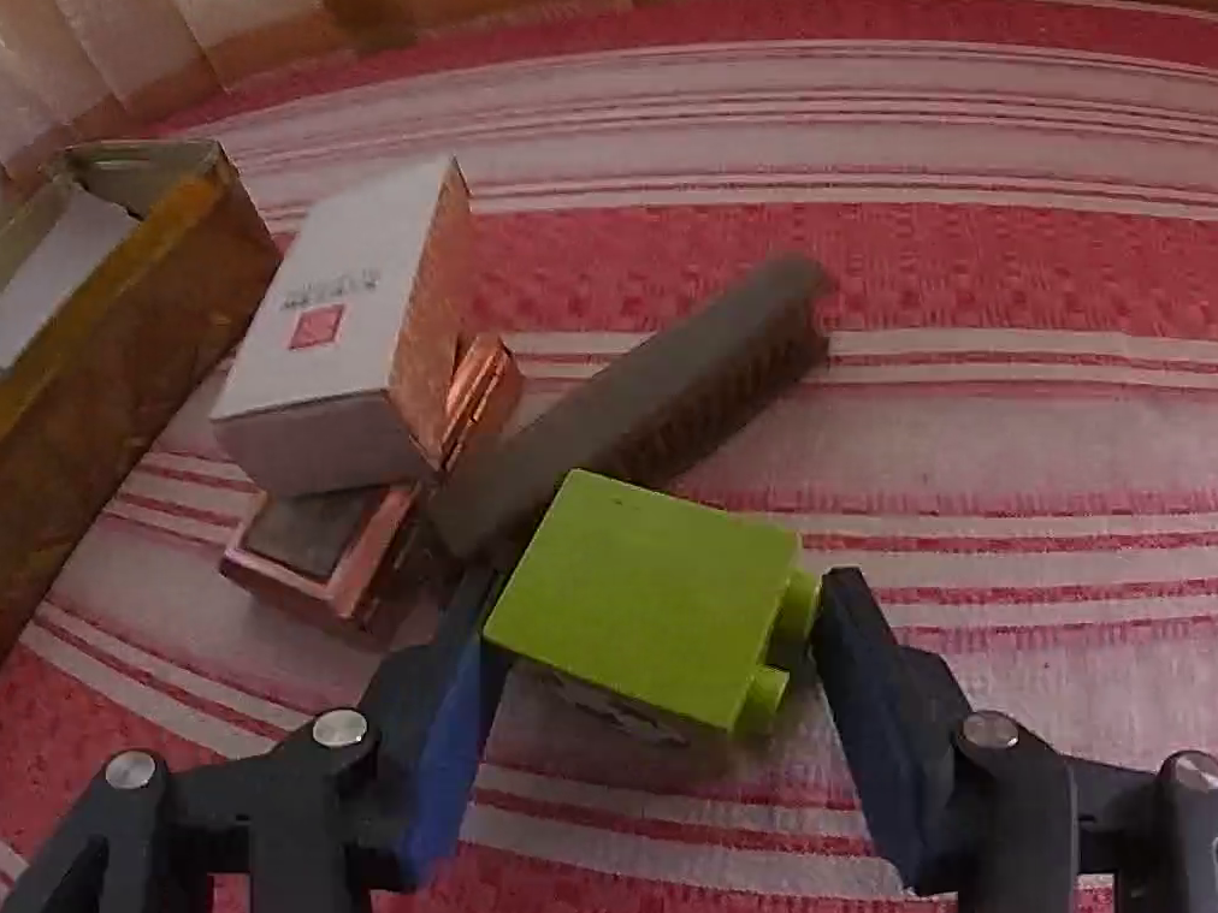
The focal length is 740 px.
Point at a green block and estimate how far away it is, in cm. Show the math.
Location: (639, 579)
Endpoints: (524, 554), (799, 651)
Size in the image = sqrt((799 - 524)**2 + (651 - 554)**2) = 292 px
Actual size ~ 4.4 cm
Depth = focal length * actual size / size in the image = 740 * 4.4 / 292 = 11.2 cm
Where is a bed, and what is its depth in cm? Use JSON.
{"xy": [1133, 290], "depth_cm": 16.1}
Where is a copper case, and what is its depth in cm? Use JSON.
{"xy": [338, 555], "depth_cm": 13.0}
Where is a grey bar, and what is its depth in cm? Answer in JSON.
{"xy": [651, 386], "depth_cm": 13.3}
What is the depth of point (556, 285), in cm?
19.7
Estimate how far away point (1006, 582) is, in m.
0.122
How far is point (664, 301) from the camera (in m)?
0.186
